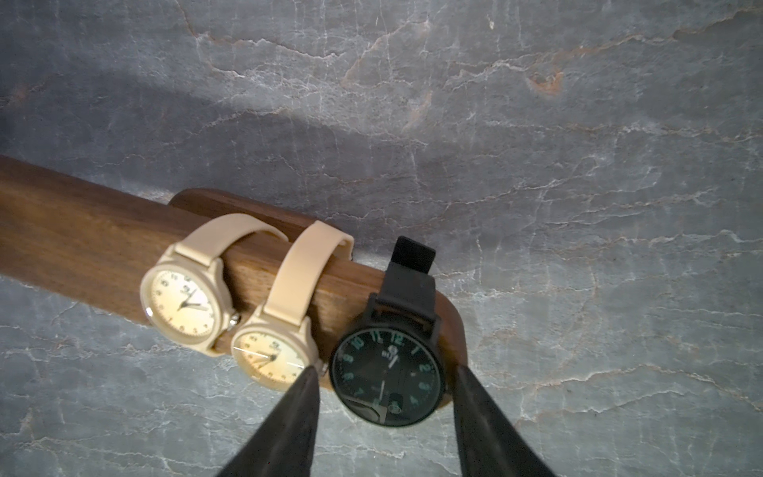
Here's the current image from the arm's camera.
Query: distance from fingertips to the black watch at pixel (389,371)? Report lengths in cm. Number only.
Result: 0.8
